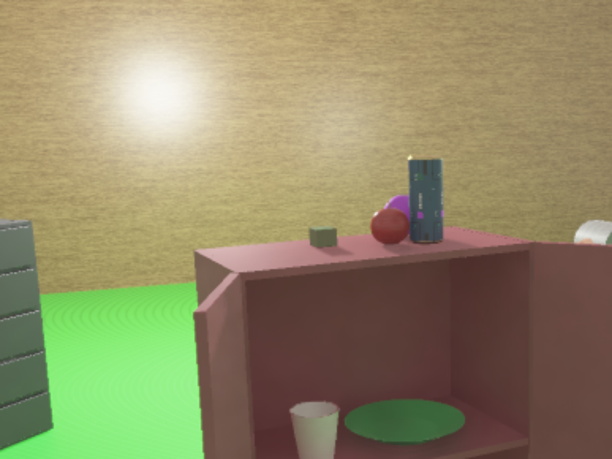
Is the spot at pixel x=22, y=303 at a shallower depth than the can near x=426, y=198? (yes/no) No.
Q: distance between the cup near x=315, y=431 and the plate near x=404, y=421? Answer in a sentence. It's about 0.22 m.
how far away is the cup near x=315, y=431 from the camera in this shot
Answer in a sentence. I'd estimate 1.20 m.
The spot at pixel x=24, y=455 — depth? Answer in a sentence. That's 2.19 m.
Is the spot at pixel x=400, y=443 or is the spot at pixel x=190, y=399 the farther one from the camera? Answer in a sentence. The spot at pixel x=190, y=399 is more distant.
